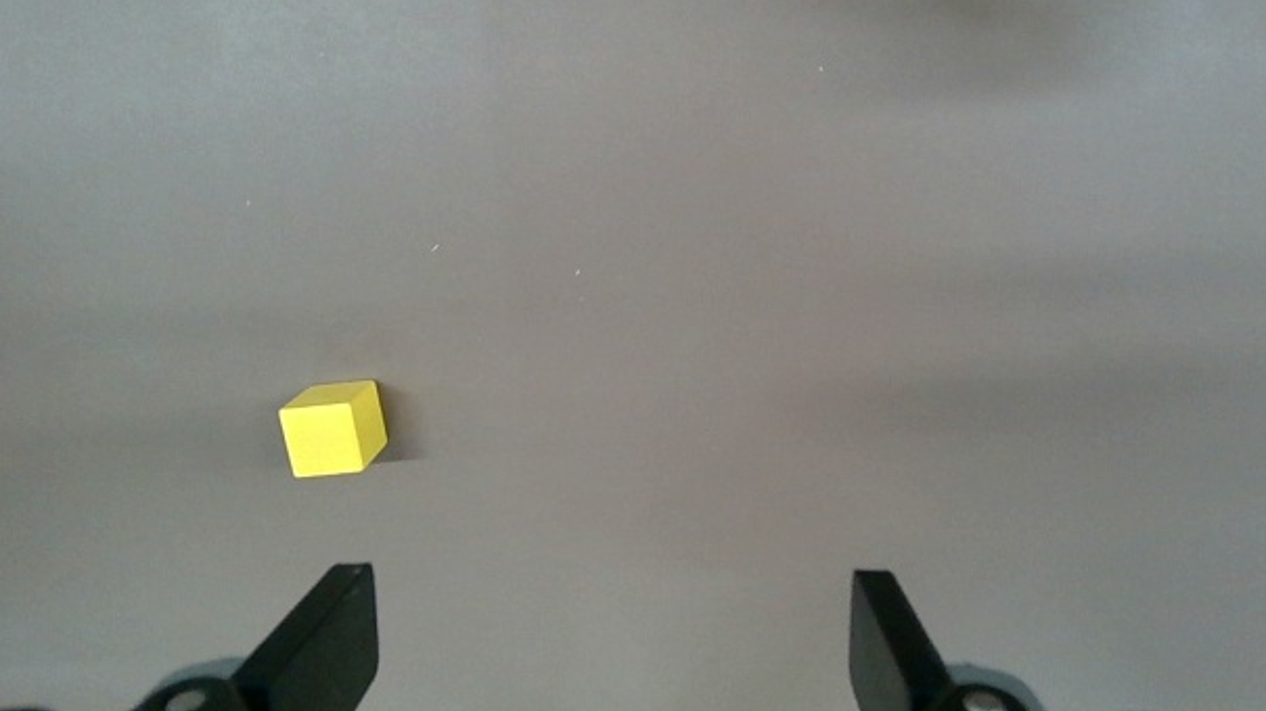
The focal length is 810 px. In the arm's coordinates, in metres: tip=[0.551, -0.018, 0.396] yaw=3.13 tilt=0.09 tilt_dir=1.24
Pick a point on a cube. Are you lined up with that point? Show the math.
Cube: at (335, 427)
Going straight down, the gripper lands at: (668, 268)
Error right in the image ≈ -0.220 m
Error up in the image ≈ -0.097 m
Image right, in the arm's axes = (cos(yaw), sin(yaw)) = (cos(3.13), sin(3.13)) = (-1.000, 0.012)
Image up, in the arm's axes = (-sin(yaw), cos(yaw)) = (-0.012, -1.000)
Move = error right · image right + error up · image up = -0.220 · (-1.000, 0.012) + (-0.097) · (-0.012, -1.000) = (0.221, 0.094) m
Target = tip + move = (0.551, -0.018) + (0.221, 0.094) = (0.772, 0.076) m
Length of the move = √(0.221² + 0.094²) = 0.240 m
Lined up (within 0.02 m)? 0.240 ≥ 0.02, so no
